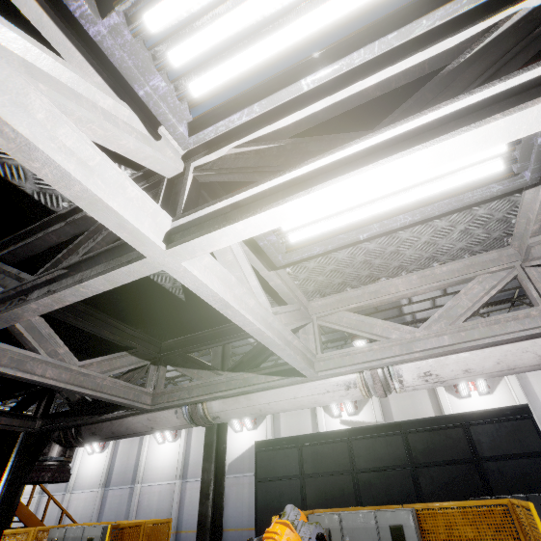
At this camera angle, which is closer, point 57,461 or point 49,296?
point 49,296

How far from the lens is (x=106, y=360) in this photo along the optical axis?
3229 millimetres

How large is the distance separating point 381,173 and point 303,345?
74.2 inches

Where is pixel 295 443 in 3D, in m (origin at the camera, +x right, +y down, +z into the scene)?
(1.02, 6.87, 12.09)

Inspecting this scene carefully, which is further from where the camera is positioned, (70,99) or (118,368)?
(118,368)

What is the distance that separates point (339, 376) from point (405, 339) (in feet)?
2.29

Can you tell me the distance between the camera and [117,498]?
2547 cm

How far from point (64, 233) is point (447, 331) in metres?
2.97

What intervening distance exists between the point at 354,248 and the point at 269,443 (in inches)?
486

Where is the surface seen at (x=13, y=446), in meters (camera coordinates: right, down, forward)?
(-3.21, 2.22, 4.00)

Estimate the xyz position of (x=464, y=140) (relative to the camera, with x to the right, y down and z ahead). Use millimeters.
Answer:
(625, -417, 970)

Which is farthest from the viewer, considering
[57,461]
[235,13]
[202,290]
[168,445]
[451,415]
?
[168,445]

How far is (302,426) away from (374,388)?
70.6ft

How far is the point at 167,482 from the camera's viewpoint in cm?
2419

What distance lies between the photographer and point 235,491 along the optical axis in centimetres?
2147

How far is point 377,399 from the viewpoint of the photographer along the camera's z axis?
2017cm

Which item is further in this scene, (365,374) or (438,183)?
(365,374)

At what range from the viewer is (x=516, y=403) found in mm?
16891

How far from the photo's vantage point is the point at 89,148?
3.80 ft

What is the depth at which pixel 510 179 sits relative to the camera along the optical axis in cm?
167

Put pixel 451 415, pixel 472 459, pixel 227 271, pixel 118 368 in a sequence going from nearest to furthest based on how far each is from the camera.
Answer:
1. pixel 227 271
2. pixel 118 368
3. pixel 472 459
4. pixel 451 415

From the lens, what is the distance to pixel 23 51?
1.06m

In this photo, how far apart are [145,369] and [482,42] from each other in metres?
4.17
